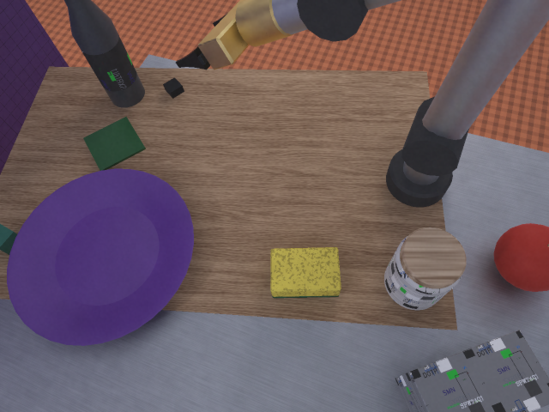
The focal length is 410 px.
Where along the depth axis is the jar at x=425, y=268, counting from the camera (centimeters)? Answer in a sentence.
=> Its depth is about 44.0 centimeters.
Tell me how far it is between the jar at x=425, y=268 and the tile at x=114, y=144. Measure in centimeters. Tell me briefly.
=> Looks like 50.4 centimeters.
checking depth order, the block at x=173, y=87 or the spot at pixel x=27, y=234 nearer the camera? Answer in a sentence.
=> The nearer one is the spot at pixel x=27, y=234.
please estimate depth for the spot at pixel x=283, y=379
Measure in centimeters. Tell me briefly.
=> 49.3 centimeters or so.
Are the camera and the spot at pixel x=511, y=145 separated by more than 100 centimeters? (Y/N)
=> N
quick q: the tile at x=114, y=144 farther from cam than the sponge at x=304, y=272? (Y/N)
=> Y
